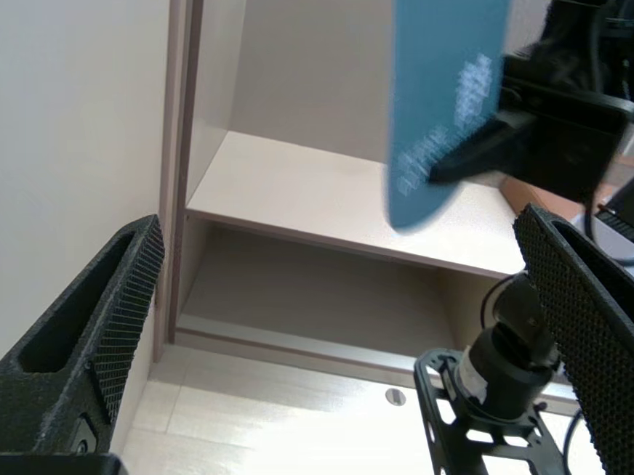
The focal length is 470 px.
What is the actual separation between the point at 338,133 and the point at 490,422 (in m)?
0.931

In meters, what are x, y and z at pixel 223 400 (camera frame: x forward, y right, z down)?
(1.043, -0.209, 0.365)

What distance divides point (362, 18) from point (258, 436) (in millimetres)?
990

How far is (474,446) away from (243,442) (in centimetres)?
61.3

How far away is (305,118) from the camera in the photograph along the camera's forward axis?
4.179 feet

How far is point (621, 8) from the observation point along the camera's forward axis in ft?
0.845

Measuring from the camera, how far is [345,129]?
1.292 m

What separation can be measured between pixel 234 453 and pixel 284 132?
2.654 feet

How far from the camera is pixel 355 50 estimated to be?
1.180 m

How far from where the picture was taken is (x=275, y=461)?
97.5cm

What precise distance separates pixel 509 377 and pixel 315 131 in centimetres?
93.8

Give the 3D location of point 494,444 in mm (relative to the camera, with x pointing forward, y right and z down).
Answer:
(515, 193, 226)

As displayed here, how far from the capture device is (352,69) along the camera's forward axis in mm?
1205

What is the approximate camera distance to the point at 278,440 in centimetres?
101.4

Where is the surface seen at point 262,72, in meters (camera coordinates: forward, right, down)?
(1.203, -0.139, -0.417)

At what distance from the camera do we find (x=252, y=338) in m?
1.148

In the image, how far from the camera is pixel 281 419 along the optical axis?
1.052 m
